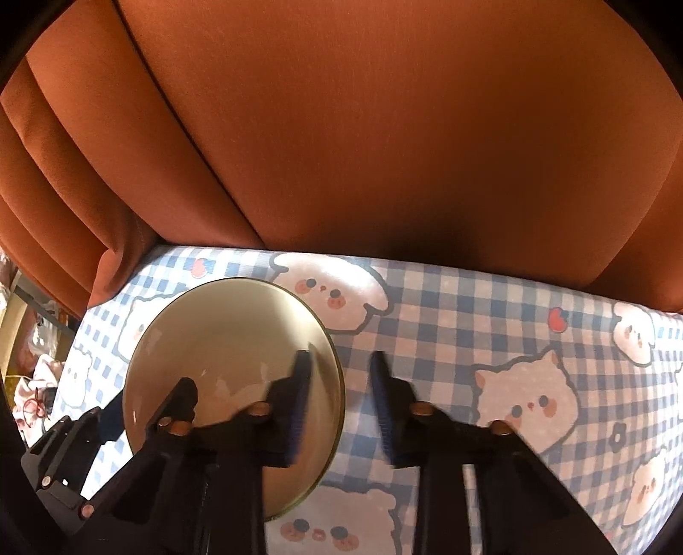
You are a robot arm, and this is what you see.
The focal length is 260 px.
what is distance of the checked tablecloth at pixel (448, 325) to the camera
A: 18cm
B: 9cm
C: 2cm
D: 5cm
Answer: A
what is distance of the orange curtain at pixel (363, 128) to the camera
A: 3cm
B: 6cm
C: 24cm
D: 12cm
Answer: D
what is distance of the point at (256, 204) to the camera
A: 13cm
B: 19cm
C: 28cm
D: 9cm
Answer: B
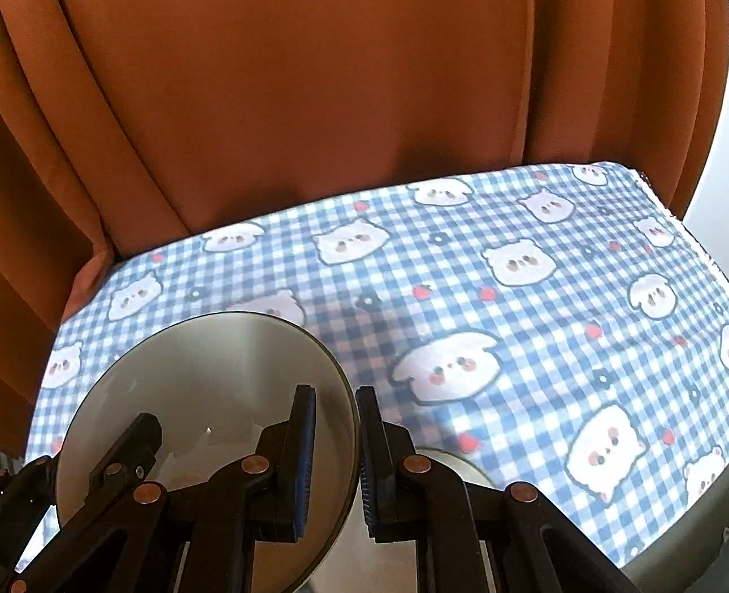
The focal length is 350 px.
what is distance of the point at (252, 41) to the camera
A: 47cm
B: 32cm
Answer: B
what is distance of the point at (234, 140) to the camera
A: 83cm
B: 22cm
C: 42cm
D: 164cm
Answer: C
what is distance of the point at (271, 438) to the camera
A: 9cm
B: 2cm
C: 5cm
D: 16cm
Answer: A
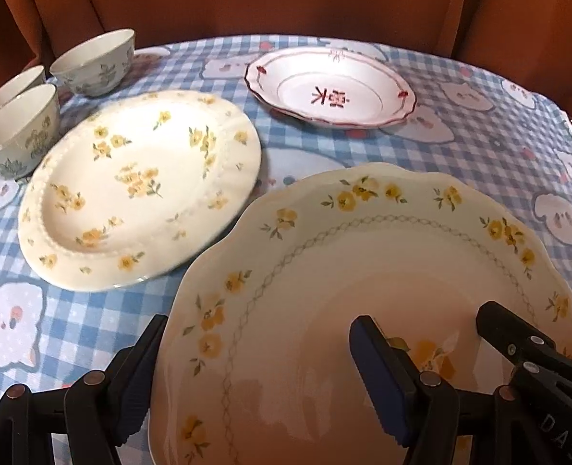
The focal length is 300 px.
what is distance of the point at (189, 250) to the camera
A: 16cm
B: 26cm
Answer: A
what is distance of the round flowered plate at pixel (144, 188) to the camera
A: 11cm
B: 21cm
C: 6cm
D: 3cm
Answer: B
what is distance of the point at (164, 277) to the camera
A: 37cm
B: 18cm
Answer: B
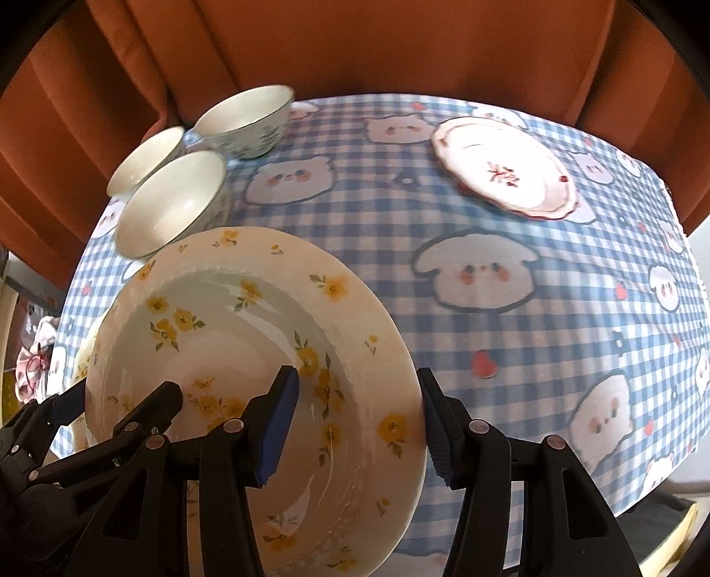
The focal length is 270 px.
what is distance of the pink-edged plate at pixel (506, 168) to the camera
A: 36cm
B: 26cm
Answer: B
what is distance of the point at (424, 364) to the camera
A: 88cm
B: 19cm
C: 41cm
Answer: B
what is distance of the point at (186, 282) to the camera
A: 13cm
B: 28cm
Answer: A
